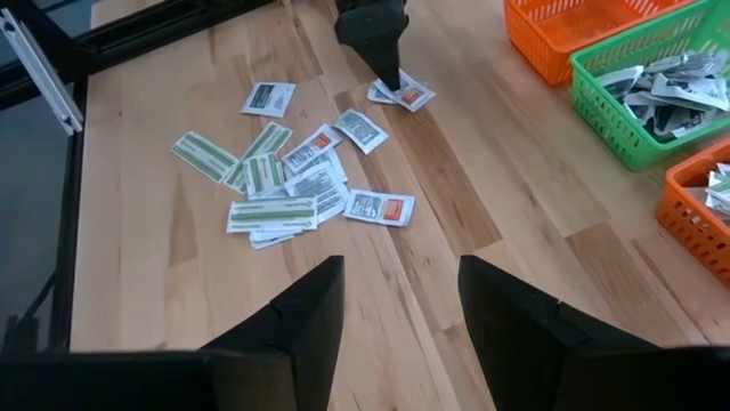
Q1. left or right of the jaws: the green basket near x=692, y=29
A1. right

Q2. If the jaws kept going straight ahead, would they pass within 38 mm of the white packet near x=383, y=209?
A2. no

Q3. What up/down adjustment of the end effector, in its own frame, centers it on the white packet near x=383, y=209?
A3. down 7 cm

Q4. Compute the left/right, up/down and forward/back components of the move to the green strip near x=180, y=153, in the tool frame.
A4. left 23 cm, down 4 cm, forward 32 cm

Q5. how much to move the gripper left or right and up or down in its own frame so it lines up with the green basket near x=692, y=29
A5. right 28 cm, up 9 cm

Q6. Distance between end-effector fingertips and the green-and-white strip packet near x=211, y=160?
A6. approximately 36 cm

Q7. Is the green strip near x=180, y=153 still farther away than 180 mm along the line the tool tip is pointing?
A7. yes

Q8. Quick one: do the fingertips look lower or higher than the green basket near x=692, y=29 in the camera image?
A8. lower

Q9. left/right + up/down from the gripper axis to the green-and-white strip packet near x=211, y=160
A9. left 19 cm, down 4 cm

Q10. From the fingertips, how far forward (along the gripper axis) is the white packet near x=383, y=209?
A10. approximately 23 cm

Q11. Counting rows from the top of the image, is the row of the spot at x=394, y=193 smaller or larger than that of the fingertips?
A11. smaller

